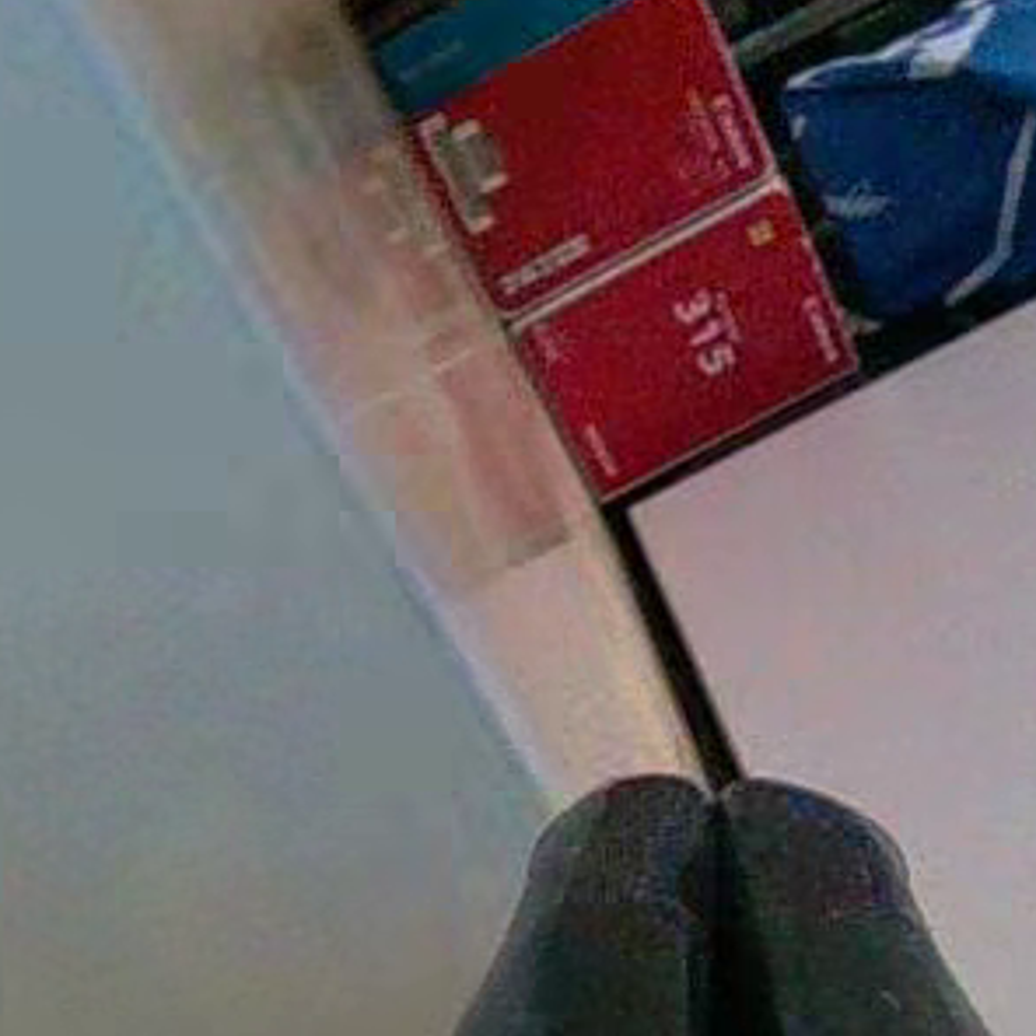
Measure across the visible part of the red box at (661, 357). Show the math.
Actual size ~ 14.9 cm
Endpoints: (555, 413), (819, 276)
Size in pixels = sqrt((819 - 555)**2 + (413 - 276)**2) = 297 px
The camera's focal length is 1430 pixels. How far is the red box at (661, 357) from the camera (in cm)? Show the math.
Depth = focal length * actual size / size in pixels = 1430 * 14.9 / 297 = 71.7 cm
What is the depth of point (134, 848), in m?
0.14
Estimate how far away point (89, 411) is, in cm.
11.9
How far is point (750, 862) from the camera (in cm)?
8.3
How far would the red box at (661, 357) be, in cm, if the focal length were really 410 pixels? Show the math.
Depth = focal length * actual size / size in pixels = 410 * 14.9 / 297 = 20.6 cm
